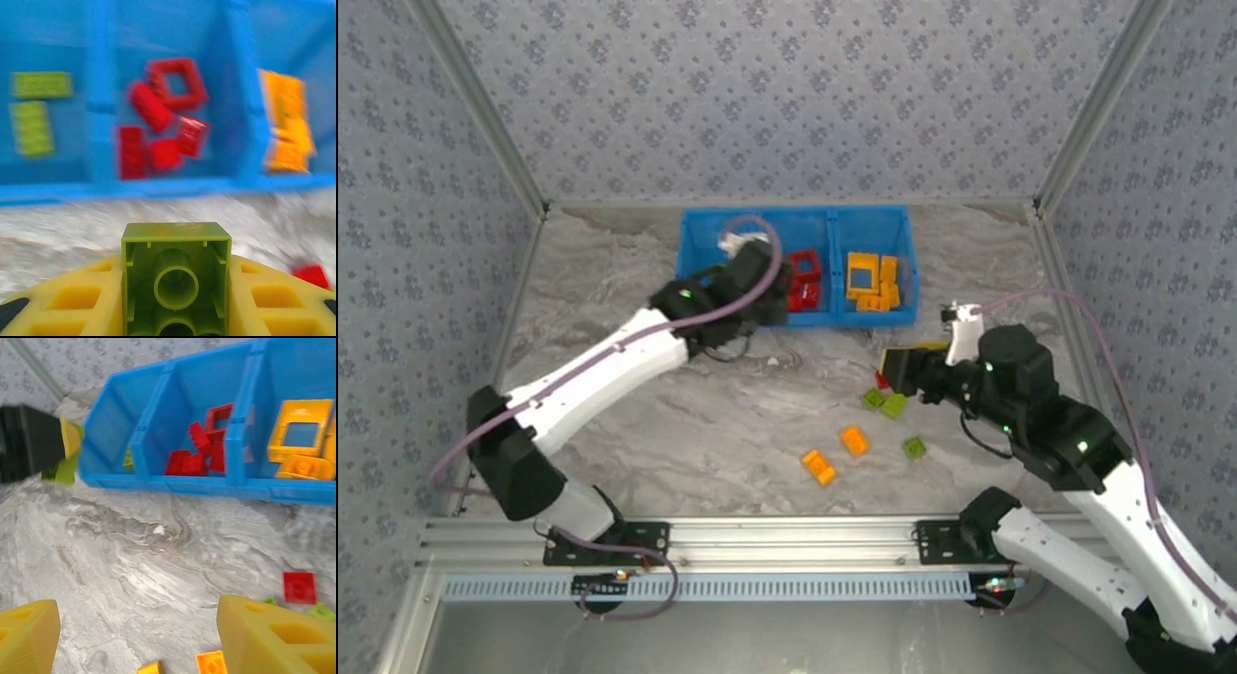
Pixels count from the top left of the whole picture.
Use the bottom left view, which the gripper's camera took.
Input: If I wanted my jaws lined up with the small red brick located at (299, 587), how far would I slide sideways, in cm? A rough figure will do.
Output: Approximately 19 cm right.
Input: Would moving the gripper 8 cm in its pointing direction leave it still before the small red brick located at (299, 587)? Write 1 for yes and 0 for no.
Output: 1
